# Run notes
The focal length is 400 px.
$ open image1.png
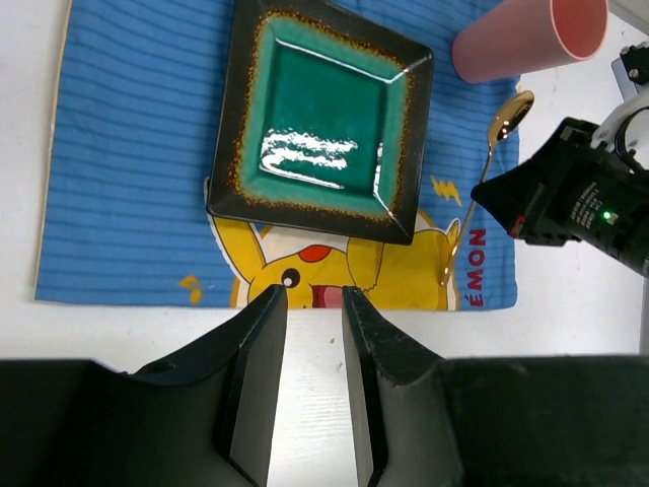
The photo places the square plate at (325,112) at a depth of 370 mm.
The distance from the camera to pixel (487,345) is 485 mm.
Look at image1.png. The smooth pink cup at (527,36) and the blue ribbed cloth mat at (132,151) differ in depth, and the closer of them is the blue ribbed cloth mat.
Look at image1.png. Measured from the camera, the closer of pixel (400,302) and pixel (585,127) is pixel (585,127).
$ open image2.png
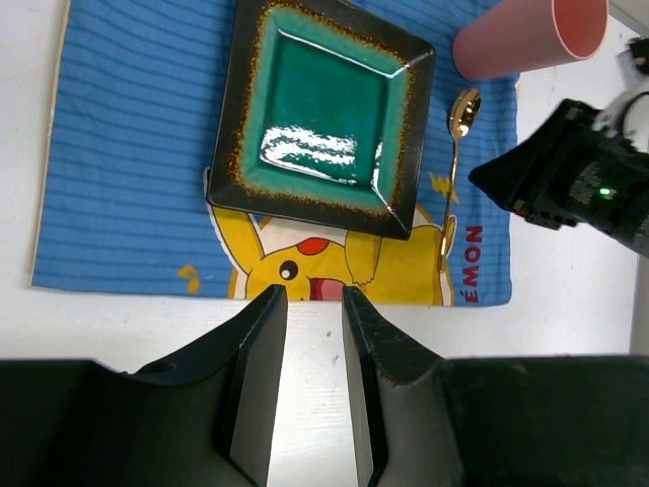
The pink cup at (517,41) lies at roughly 373 mm from the camera.
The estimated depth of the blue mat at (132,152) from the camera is 304 mm.
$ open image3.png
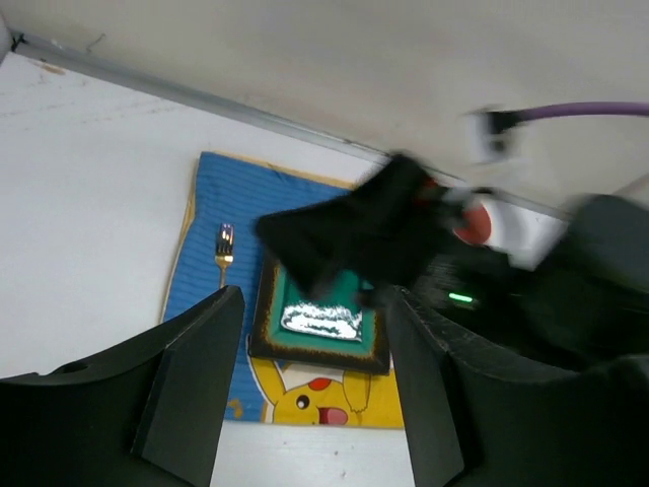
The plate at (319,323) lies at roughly 567 mm from the camera.
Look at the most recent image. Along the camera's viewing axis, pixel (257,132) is 664 mm out.
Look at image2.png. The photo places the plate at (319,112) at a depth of 367 mm.
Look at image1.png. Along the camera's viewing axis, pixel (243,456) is 78 mm out.
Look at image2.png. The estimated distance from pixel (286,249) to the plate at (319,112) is 131 mm.
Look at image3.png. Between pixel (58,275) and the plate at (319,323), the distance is 335 mm.
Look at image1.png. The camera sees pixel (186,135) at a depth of 323 mm.
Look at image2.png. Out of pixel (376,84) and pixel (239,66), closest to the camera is pixel (239,66).
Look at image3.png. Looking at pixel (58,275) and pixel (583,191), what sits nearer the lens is pixel (58,275).
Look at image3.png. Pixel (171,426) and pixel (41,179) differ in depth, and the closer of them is pixel (171,426).
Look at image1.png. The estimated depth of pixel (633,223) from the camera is 256 mm.
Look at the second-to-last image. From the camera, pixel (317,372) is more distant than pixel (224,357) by 307 mm.
